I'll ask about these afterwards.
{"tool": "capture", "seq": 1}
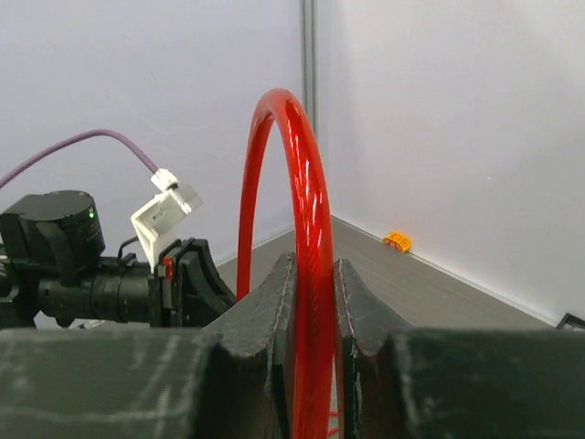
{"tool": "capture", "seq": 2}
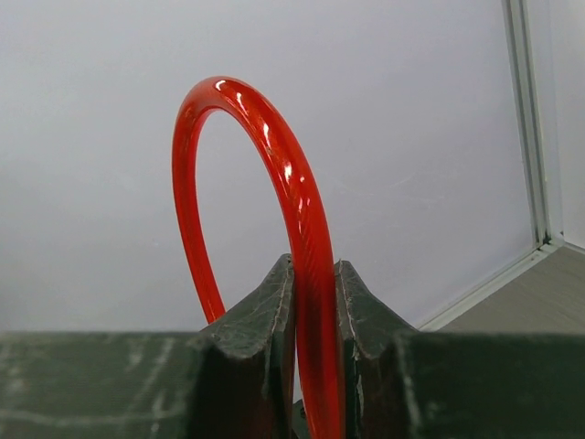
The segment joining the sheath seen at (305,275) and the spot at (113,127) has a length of 53 centimeters.
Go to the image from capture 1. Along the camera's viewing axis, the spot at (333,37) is 91 centimeters out.
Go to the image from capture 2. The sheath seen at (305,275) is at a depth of 12 centimeters.
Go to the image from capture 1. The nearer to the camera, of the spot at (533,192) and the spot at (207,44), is the spot at (533,192).
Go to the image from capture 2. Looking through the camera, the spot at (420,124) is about 72 centimeters away.
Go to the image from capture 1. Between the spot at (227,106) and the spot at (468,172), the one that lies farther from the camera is the spot at (227,106).
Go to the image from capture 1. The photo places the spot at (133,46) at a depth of 72 centimeters.
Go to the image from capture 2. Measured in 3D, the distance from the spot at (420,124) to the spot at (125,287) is 58 centimeters.
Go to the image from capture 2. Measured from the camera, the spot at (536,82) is 74 centimeters away.
